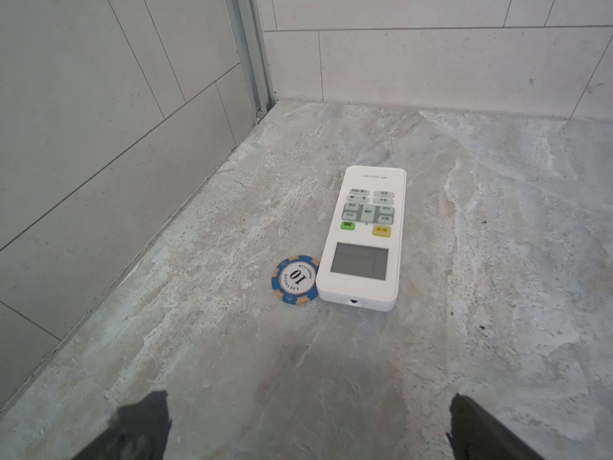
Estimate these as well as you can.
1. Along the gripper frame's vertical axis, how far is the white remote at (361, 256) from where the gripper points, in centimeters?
It's 2.4 cm down in the gripper's frame.
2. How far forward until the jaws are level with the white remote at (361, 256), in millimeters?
127 mm in the pointing direction.
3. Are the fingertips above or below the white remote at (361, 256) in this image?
The fingertips appear below the white remote at (361, 256) in the image.
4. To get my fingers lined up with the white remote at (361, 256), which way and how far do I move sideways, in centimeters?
About 3.9 cm right, I think.
